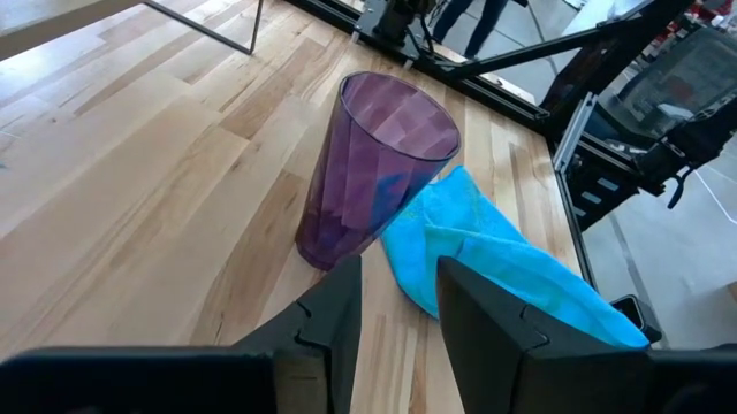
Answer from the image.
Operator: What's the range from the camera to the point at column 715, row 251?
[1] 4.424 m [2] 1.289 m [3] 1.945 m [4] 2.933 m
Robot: 4
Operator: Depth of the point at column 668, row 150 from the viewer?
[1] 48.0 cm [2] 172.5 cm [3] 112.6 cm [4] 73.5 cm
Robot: 4
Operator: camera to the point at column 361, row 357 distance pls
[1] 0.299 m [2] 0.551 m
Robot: 1
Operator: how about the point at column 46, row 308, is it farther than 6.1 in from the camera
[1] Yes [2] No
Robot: 1
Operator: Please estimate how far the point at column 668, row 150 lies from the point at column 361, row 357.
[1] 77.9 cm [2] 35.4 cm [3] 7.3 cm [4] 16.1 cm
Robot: 1
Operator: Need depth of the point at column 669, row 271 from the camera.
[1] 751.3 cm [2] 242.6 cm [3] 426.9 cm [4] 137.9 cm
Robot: 2
